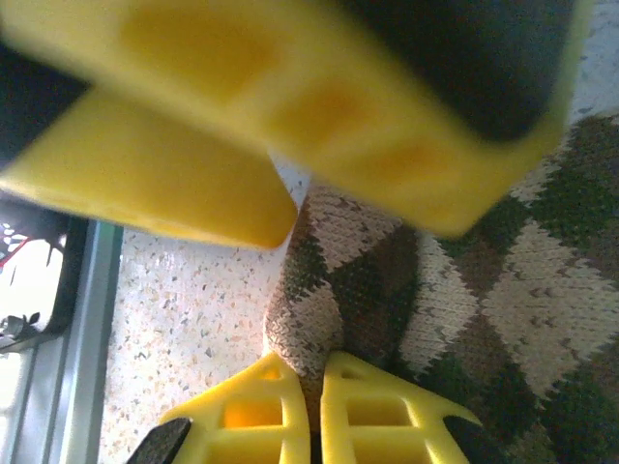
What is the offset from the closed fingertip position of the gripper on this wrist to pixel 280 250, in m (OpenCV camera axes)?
(-0.012, -0.029, 0.040)

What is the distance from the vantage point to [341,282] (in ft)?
0.281

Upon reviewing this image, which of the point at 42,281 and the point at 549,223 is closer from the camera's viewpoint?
the point at 549,223

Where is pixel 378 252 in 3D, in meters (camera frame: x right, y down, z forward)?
(0.016, 0.004, 0.088)

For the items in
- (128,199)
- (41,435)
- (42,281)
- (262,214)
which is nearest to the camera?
(128,199)

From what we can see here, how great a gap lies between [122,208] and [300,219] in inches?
1.55

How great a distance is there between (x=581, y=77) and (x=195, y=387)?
151mm

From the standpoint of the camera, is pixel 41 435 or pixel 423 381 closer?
pixel 423 381

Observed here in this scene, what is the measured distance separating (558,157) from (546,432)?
0.062 meters

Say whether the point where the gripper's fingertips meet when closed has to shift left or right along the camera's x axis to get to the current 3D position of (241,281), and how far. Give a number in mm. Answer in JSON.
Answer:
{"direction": "left", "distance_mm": 27}

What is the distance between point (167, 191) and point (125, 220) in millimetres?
14

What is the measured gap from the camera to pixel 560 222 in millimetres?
84

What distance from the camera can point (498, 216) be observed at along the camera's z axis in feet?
0.299

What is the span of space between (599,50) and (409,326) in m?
0.087

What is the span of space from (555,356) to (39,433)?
0.214 meters

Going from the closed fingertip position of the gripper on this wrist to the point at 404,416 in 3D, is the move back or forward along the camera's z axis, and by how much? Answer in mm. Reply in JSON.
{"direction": "back", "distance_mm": 25}

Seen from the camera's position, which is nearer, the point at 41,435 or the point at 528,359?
the point at 528,359

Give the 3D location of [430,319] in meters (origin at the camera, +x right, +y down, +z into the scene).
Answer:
(0.029, 0.020, 0.092)

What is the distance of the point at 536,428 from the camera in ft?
0.251

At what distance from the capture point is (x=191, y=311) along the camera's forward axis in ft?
0.483

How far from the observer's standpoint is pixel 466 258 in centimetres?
9.2

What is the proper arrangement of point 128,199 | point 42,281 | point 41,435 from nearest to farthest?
point 128,199 < point 41,435 < point 42,281

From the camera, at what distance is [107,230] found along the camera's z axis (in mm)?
202

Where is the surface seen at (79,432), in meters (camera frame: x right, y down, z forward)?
(-0.099, 0.084, 0.161)

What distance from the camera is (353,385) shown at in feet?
0.244

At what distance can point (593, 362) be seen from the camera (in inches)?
2.93

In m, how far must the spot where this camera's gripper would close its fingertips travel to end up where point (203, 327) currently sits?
0.064
